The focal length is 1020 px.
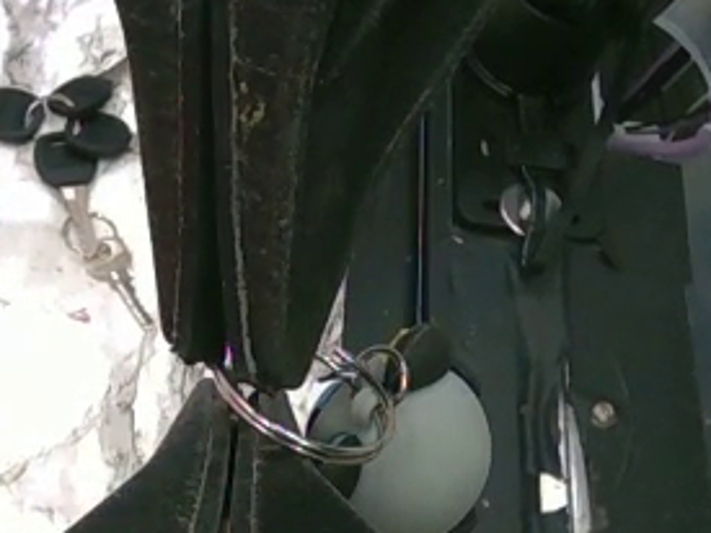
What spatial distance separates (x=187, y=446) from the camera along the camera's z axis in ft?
0.38

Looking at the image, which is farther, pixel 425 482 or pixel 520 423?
pixel 520 423

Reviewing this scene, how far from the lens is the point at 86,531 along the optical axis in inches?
3.52

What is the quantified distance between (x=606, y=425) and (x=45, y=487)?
0.23 m

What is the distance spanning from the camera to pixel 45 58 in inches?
18.09

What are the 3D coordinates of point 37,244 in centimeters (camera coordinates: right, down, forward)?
(-13.3, -0.9, 41.6)

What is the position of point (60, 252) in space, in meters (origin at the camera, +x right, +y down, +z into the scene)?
(-0.123, -0.006, 0.416)

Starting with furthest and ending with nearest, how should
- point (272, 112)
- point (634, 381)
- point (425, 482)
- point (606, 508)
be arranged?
point (634, 381)
point (606, 508)
point (425, 482)
point (272, 112)

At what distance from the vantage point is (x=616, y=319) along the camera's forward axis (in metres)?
0.46

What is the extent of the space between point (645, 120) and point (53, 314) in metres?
0.30

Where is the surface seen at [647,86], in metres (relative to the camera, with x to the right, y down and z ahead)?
(0.147, -0.091, 0.525)

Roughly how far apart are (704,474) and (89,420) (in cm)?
25.6

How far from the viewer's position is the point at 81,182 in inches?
16.97

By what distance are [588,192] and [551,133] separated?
0.03 meters

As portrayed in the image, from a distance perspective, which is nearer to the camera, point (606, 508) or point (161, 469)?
point (161, 469)

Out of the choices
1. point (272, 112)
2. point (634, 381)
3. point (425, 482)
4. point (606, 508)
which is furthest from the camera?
point (634, 381)

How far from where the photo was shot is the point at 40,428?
1.249 ft

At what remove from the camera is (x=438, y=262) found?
455mm

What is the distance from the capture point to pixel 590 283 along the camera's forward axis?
1.529ft

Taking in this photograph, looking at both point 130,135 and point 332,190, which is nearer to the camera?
point 332,190

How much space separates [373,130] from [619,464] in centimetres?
33.6

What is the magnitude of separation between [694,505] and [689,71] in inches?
9.20

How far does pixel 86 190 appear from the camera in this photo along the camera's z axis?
0.43m
